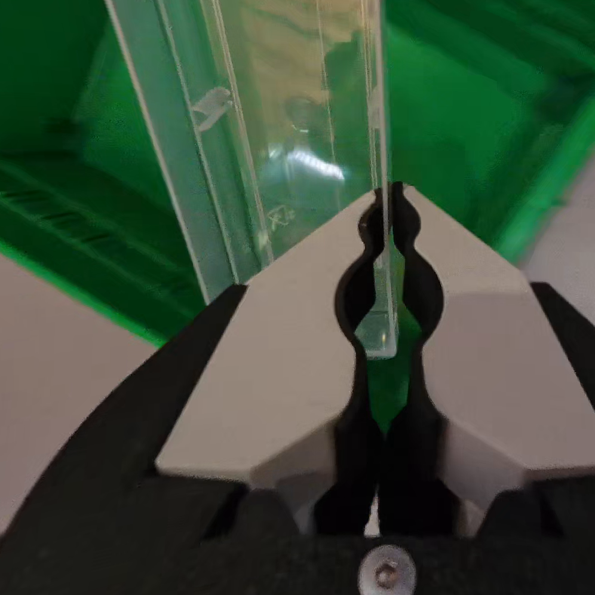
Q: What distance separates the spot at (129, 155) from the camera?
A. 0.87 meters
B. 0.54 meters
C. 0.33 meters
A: C
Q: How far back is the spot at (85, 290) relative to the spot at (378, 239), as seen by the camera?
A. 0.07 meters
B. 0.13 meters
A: B
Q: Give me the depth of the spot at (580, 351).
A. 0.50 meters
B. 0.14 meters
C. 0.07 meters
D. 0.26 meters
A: C
